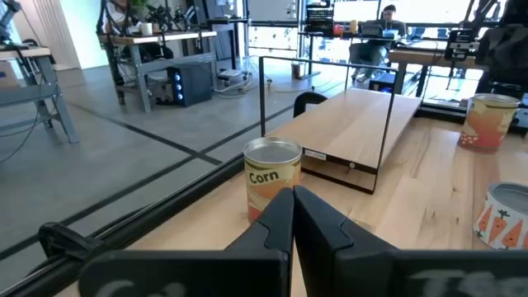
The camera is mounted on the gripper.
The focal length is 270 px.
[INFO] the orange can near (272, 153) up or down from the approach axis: down
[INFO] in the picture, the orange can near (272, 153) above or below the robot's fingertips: above
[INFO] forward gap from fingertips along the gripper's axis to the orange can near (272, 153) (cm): 20.5
